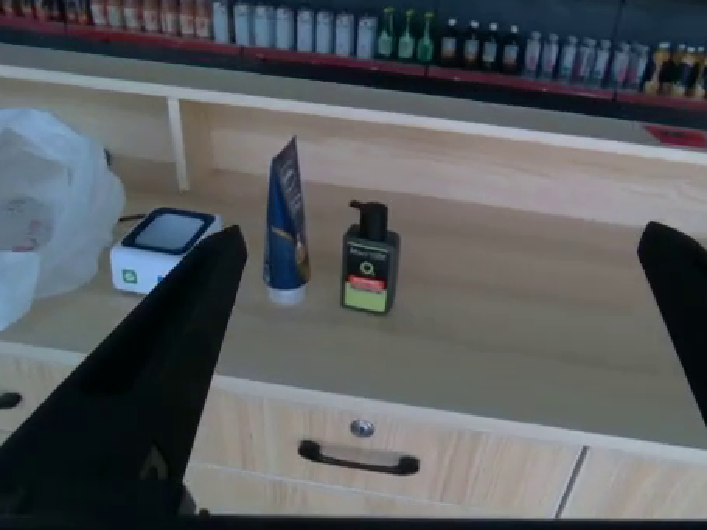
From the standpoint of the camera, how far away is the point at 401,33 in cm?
223.9

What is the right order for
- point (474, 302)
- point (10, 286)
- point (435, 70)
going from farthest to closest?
point (435, 70) > point (474, 302) > point (10, 286)

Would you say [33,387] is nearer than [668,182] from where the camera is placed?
Yes

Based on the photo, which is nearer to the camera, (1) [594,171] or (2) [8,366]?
(2) [8,366]

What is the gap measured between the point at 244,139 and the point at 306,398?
0.546 meters

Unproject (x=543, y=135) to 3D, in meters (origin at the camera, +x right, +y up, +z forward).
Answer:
(0.281, 0.191, 0.725)

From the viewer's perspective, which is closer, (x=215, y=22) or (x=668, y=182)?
(x=668, y=182)

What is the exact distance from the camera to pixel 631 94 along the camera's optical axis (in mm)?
2036

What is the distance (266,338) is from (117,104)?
607 mm

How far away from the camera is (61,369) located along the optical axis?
55.7 cm

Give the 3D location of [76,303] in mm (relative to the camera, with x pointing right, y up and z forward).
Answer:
(-312, -44, 612)

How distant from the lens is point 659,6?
2.052m

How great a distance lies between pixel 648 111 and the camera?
218.2 cm

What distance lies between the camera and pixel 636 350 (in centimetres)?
55.1

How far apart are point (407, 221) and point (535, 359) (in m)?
0.322

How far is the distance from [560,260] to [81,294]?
2.031ft

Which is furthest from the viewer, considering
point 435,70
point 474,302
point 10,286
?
point 435,70

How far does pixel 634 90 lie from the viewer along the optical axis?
204.3 cm

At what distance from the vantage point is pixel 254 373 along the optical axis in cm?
52.4

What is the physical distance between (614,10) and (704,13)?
381 millimetres

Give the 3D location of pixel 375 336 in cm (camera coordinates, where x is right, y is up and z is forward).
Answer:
(2.5, -7.9, 56.3)

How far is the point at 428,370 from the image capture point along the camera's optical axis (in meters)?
0.524

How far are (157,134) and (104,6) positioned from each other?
189.5 cm
